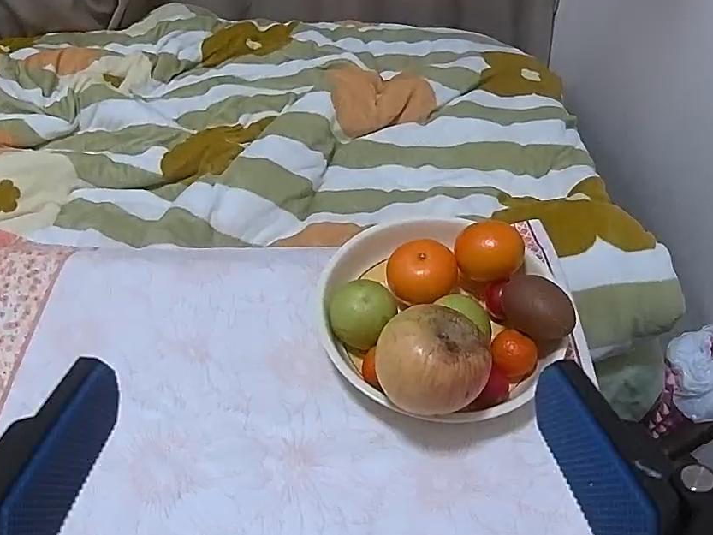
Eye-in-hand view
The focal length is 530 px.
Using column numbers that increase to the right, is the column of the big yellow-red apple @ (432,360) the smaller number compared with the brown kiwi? Yes.
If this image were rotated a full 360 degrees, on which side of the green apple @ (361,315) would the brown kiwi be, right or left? Right.
